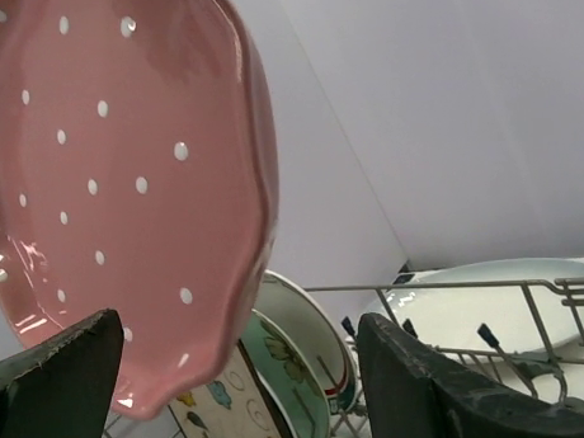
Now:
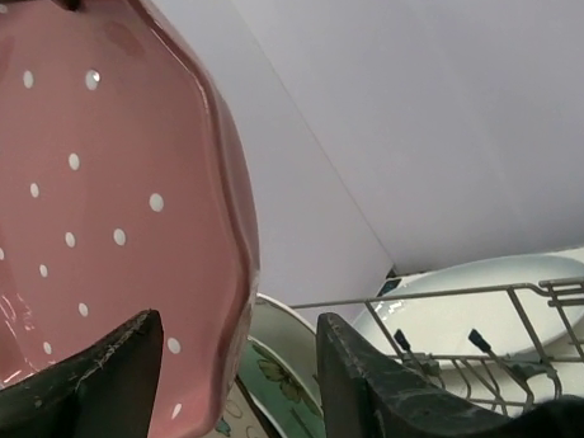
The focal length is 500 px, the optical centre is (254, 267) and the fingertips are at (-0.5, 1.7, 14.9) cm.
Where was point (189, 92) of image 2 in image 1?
[224, 37]
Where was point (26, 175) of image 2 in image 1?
[54, 122]
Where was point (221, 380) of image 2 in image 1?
[230, 332]
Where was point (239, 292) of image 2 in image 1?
[255, 244]
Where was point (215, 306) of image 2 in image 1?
[229, 259]
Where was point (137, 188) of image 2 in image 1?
[163, 137]
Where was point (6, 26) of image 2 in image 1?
out of view
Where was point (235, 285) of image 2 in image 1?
[252, 237]
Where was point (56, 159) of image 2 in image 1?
[85, 106]
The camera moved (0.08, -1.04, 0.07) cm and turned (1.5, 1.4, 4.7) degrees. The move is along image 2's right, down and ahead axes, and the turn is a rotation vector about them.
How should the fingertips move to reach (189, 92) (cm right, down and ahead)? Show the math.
Match in image 1: (224, 37)
Lens distortion: small
Without the rotation = (224, 37) rotated by (-1.5, -1.4, -4.7) degrees = (194, 56)
Shift in y = 56 - 92 = -36 px
Pixels from centre = 56 - 267 = -211 px
Depth = (focal length × move down - pixels from centre × move ahead) / shift = (500 × (-1.04) - (-211) × 0.07) / (-36) = (-520 - (-14.77)) / (-36) = -505.23 / (-36) = 14.0 cm
Right of the camera = (x - centre x) × depth / focal length = (189 - 254) × 14.0 / 500 = -1.8 cm
Down from the camera = (y - centre y) × depth / focal length = (92 - 267) × 14.0 / 500 = -4.9 cm
From the fingertips = (right, down, depth) - fingertips = (-1.8, -4.9, 14.0) - (-0.5, 1.7, 14.9) = (-1.3, -6.6, -0.9) cm
Would closing now pinch that exact spot? no
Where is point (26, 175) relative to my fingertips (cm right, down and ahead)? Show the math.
Match in image 1: (54, 122)
Lens distortion: small
Without the rotation = (54, 122) rotated by (-1.5, -1.4, -4.7) degrees = (30, 152)
Shift in y = 152 - 175 = -23 px
Pixels from centre = 152 - 267 = -115 px
Depth = (focal length × move down - pixels from centre × move ahead) / shift = (500 × (-1.04) - (-115) × 0.07) / (-23) = (-520 - (-8.05)) / (-23) = -511.95 / (-23) = 22.3 cm
Right of the camera = (x - centre x) × depth / focal length = (26 - 254) × 22.3 / 500 = -10.2 cm
Down from the camera = (y - centre y) × depth / focal length = (175 - 267) × 22.3 / 500 = -4.1 cm
From the fingertips = (right, down, depth) - fingertips = (-10.2, -4.1, 22.3) - (-0.5, 1.7, 14.9) = (-9.7, -5.8, 7.4) cm
Would closing now pinch that exact spot? no
